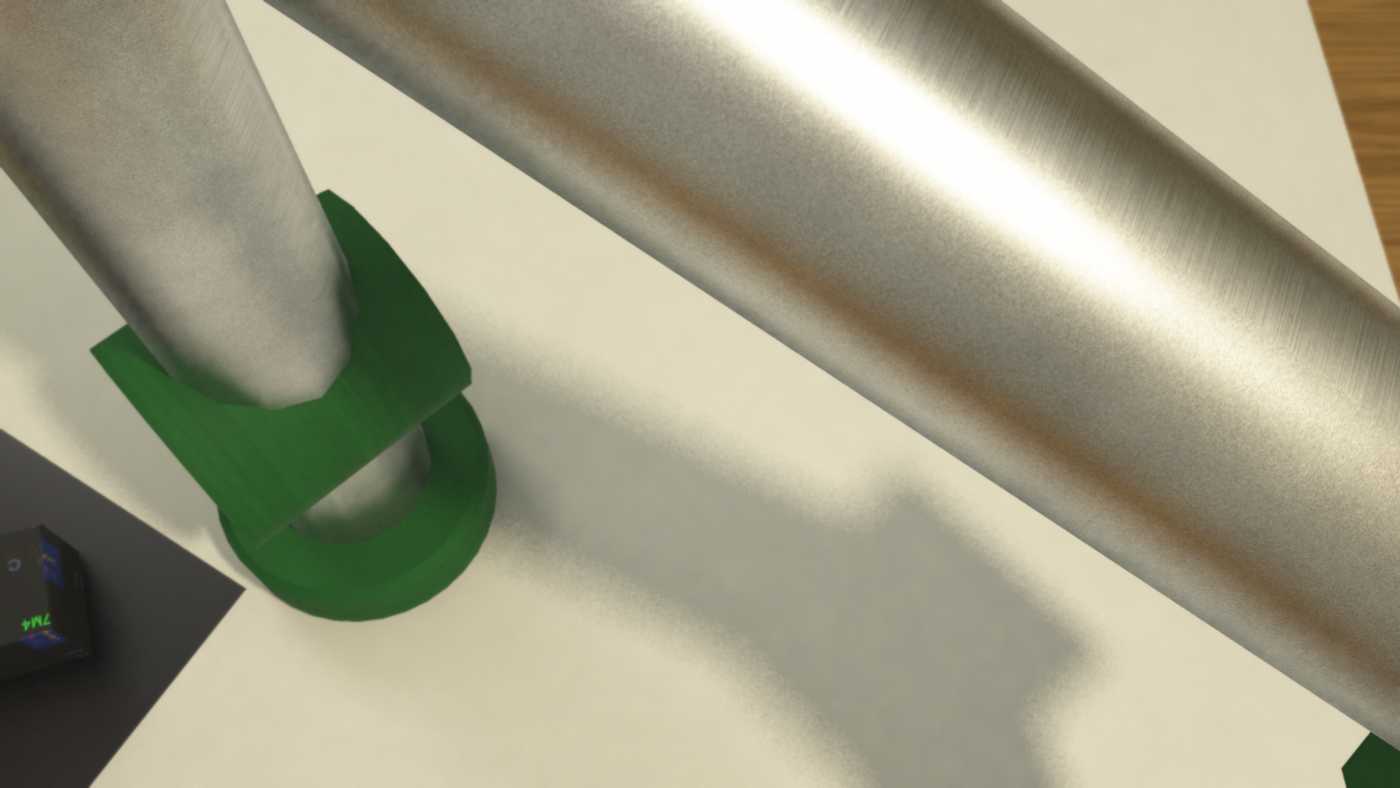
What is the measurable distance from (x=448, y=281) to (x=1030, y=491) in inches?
16.89

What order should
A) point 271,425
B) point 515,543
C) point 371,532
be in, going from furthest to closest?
point 515,543, point 371,532, point 271,425

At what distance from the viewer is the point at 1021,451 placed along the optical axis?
0.673 ft

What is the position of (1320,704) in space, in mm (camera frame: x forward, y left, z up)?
(524, -256, -128)

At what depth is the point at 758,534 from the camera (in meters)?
0.551

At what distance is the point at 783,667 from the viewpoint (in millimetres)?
526

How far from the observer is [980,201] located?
0.183 meters

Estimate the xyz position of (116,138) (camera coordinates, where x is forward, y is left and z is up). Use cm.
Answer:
(28.1, 12.9, 5.7)

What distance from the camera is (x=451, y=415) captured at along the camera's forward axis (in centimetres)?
53.4

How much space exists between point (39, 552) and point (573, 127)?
0.415 meters

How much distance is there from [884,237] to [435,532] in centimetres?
36.2

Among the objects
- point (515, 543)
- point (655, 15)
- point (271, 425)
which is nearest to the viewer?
point (655, 15)

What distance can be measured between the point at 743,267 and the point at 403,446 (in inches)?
12.25

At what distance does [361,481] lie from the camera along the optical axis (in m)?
0.465

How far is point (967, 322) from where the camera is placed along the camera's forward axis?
190mm

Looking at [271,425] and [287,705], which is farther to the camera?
[287,705]

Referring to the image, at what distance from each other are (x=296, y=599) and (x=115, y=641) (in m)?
0.086

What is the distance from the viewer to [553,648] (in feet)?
1.731

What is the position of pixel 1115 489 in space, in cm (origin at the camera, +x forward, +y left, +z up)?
(20.5, -6.7, -1.5)

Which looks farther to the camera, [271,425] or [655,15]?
[271,425]

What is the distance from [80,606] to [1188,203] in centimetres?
48.1

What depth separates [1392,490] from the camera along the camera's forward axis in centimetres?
20.2
